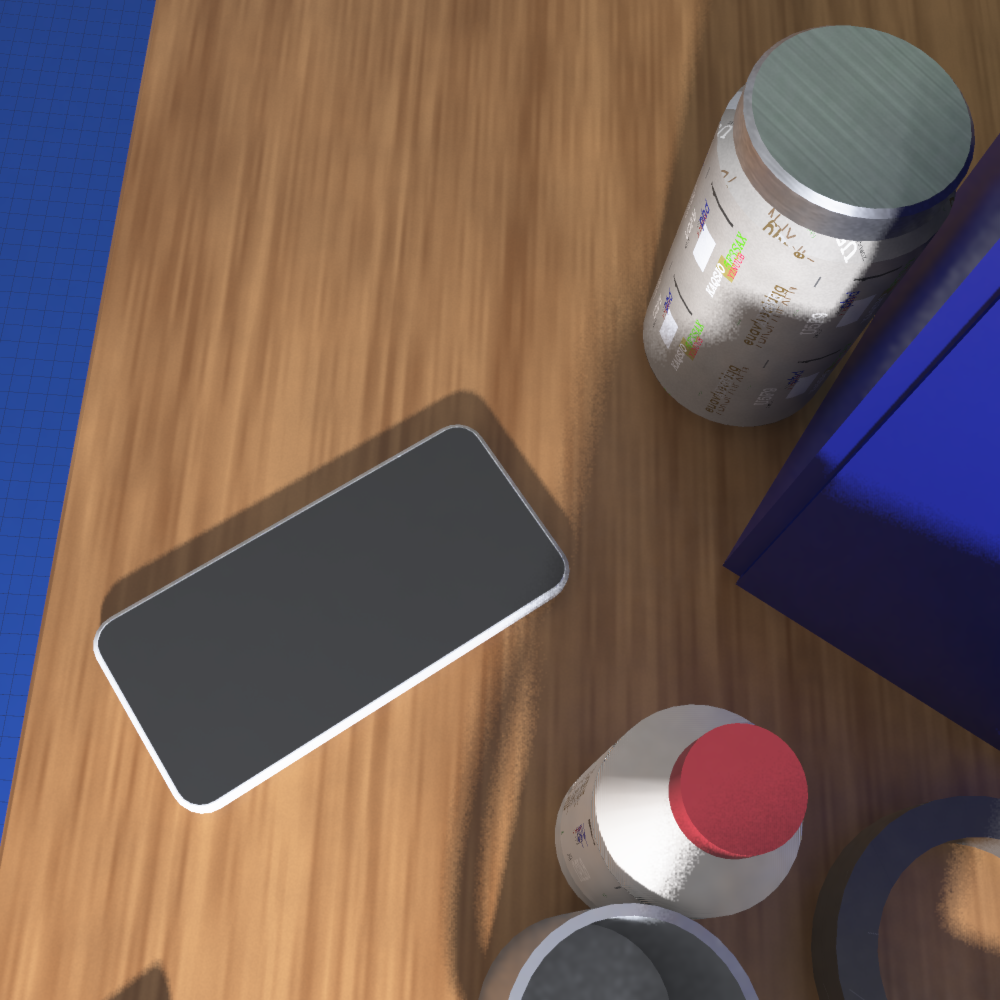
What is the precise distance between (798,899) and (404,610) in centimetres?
16.5

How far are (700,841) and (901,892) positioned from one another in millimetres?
163

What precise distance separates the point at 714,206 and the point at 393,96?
195 millimetres

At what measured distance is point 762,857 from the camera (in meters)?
0.286

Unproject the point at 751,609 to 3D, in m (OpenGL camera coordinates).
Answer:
(0.092, -0.040, -0.428)

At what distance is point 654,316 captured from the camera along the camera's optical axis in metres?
0.438

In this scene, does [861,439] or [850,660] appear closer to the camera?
[861,439]

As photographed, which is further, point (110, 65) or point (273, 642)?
point (110, 65)

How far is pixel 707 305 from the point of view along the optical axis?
1.281ft

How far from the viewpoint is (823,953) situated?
1.233 ft

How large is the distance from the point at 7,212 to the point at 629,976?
3.945 ft

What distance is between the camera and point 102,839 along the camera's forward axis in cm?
38.2

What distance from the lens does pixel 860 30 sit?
34.7 cm

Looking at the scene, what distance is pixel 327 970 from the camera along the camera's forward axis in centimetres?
37.3

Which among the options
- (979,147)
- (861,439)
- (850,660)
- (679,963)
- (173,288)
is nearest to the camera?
(861,439)

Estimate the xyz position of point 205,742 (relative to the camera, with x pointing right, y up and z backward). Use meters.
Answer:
(-0.098, -0.080, -0.387)

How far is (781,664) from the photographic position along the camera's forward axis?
0.422m
